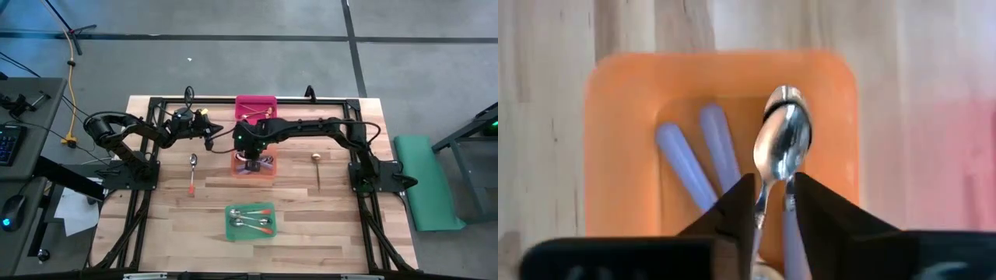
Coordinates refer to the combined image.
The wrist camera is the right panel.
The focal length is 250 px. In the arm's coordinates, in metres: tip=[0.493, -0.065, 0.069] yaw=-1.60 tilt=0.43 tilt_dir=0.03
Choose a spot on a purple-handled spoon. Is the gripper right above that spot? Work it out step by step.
Purple-handled spoon: pixel (779, 148)
Where the gripper would land: (773, 178)
Error right in the picture ≈ 0.004 m
Error up in the picture ≈ 0.017 m
Picture right, in the arm's axes = (cos(yaw), sin(yaw)) = (cos(-1.60), sin(-1.60)) = (-0.029, -1.000)
Picture up, in the arm's axes = (-sin(yaw), cos(yaw)) = (1.000, -0.029)
Move = error right × picture right + error up × picture up = 0.004 × (-0.029, -1.000) + 0.017 × (1.000, -0.029) = (0.017, -0.004) m
New position = tip + move = (0.493, -0.065) + (0.017, -0.004) = (0.510, -0.069) m
Distance to move = √(0.017² + (-0.004)²) = 0.017 m
Lined up (within 0.02 m)? 0.017 < 0.02, so yes
